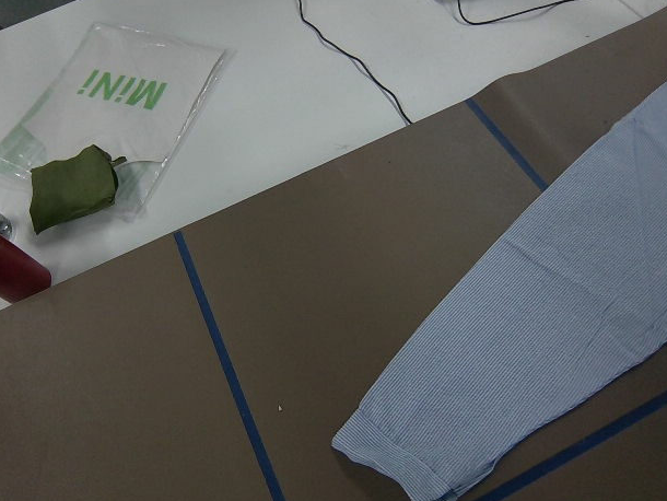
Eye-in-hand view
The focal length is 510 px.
Q: Of the two, point column 226, row 12 and point column 376, row 282, which one is farther back?
A: point column 226, row 12
Q: Could you figure out which of point column 61, row 243 and point column 448, row 183 is farther away?
A: point column 61, row 243
Q: What's the range from the camera to point column 522, row 177 in centimeters?
A: 59.1
Q: I want to know how far point column 654, row 481 is from the camera. Give it in centimeters.
A: 43.5
Q: Distance of point column 376, row 282 relative to point column 226, row 12 in centimeters?
A: 66.0
